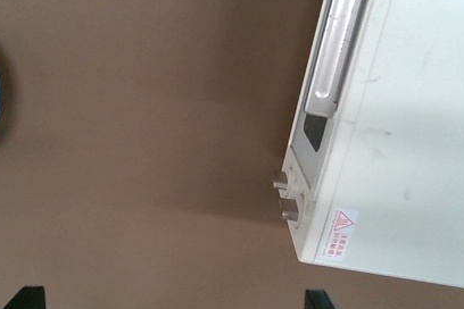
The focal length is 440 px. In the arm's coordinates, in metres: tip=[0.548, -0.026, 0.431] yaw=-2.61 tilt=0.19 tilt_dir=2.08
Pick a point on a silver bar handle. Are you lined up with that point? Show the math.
Silver bar handle: at (341, 35)
Where the gripper would land: (204, 76)
Gap right in the picture ~ 0.119 m
Gap up in the picture ~ 0.066 m
Picture right, in the arm's axes = (cos(yaw), sin(yaw)) = (cos(-2.61), sin(-2.61)) = (-0.862, -0.507)
Picture up, in the arm's axes = (-sin(yaw), cos(yaw)) = (0.507, -0.862)
Move = gap right * picture right + gap up * picture up = 0.119 * (-0.862, -0.507) + 0.066 * (0.507, -0.862) = (-0.069, -0.117) m
New position = tip + move = (0.548, -0.026) + (-0.069, -0.117) = (0.479, -0.143) m
Length of the move = sqrt((-0.069)**2 + (-0.117)**2) = 0.136 m
Lined up (within 0.02 m)? 0.136 >= 0.02, so no
